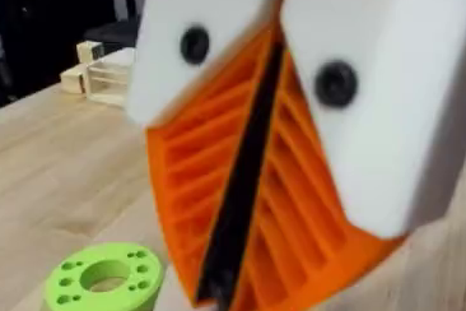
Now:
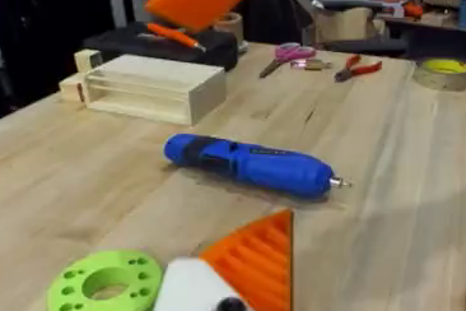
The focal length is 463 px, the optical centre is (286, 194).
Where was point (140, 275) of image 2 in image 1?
[139, 268]
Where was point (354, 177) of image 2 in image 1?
hidden
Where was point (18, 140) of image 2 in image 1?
[18, 130]
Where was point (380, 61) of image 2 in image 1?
hidden
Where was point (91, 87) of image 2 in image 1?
[92, 79]
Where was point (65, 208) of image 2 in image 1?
[64, 199]
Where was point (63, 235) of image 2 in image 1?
[61, 226]
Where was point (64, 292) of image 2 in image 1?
[62, 283]
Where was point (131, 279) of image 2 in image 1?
[130, 272]
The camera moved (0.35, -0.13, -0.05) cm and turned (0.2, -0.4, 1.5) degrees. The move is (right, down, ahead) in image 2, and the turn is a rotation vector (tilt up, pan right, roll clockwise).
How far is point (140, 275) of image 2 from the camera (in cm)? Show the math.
Match in image 1: (139, 268)
Lens distortion: small
Without the rotation = (139, 268) rotated by (-0.2, 0.4, -1.5) degrees = (144, 273)
Shift in x = 144 - 140 = 4 px, too small to triangulate
Estimated depth: about 38.1 cm
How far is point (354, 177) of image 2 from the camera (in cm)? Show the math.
Match in image 1: hidden, so can't triangulate
Estimated depth: about 54.9 cm
